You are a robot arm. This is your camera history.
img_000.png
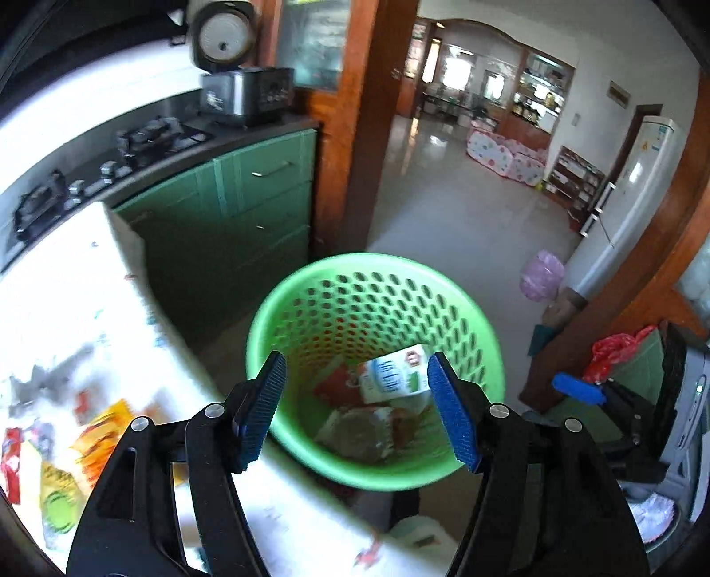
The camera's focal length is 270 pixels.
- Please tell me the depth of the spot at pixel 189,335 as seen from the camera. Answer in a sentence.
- The range from the camera to the spot at pixel 189,335 is 0.874 meters.
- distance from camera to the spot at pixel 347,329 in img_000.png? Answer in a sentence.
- Looking through the camera, the spot at pixel 347,329 in img_000.png is about 0.430 meters away.
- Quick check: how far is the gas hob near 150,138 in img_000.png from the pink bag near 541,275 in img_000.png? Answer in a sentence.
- Going straight from the gas hob near 150,138 in img_000.png to the pink bag near 541,275 in img_000.png covers 1.998 meters.
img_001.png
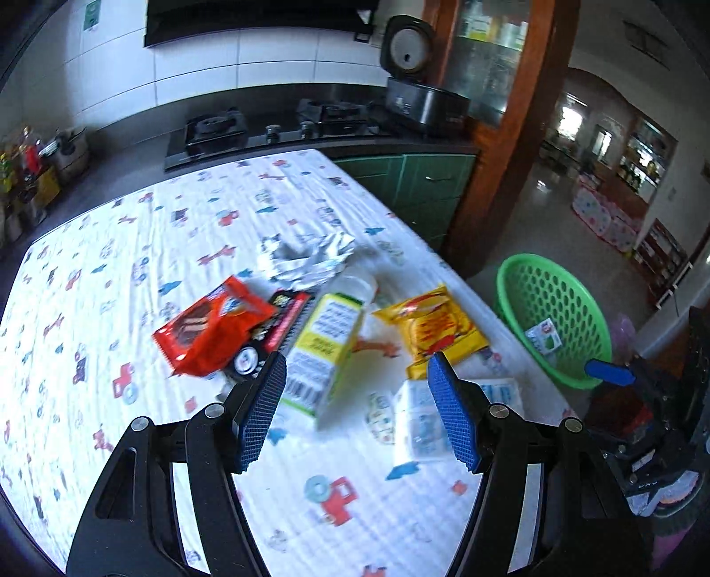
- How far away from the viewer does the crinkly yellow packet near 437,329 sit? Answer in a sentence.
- Looking through the camera, the crinkly yellow packet near 437,329 is about 0.245 meters away.
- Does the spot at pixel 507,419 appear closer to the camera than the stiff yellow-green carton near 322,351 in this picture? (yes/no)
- yes
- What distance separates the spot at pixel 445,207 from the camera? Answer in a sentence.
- The spot at pixel 445,207 is at a depth of 1.108 meters.
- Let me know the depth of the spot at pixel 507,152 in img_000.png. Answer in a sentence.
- The range from the camera to the spot at pixel 507,152 in img_000.png is 2.796 meters.
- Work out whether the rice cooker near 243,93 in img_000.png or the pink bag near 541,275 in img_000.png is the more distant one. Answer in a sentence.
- Between the rice cooker near 243,93 in img_000.png and the pink bag near 541,275 in img_000.png, the more distant from the lens is the pink bag.
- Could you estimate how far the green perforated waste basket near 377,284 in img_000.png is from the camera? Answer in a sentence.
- The distance between the camera and the green perforated waste basket near 377,284 in img_000.png comes out to 0.375 meters.
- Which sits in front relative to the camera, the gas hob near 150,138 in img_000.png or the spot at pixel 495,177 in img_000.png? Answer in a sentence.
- Comparing the gas hob near 150,138 in img_000.png with the spot at pixel 495,177 in img_000.png, the nearer to the camera is the gas hob near 150,138 in img_000.png.
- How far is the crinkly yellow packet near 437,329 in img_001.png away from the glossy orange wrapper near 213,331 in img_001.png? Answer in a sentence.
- The crinkly yellow packet near 437,329 in img_001.png and the glossy orange wrapper near 213,331 in img_001.png sit about 0.198 meters from each other.
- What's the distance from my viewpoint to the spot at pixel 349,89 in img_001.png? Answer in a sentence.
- The z-distance from the camera to the spot at pixel 349,89 in img_001.png is 1.013 meters.
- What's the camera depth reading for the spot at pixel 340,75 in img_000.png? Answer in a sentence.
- The z-distance from the camera to the spot at pixel 340,75 in img_000.png is 0.711 meters.
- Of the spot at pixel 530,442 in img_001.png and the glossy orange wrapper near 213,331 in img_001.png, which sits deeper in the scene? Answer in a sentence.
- Of the spot at pixel 530,442 in img_001.png and the glossy orange wrapper near 213,331 in img_001.png, the more distant from the viewpoint is the glossy orange wrapper near 213,331 in img_001.png.
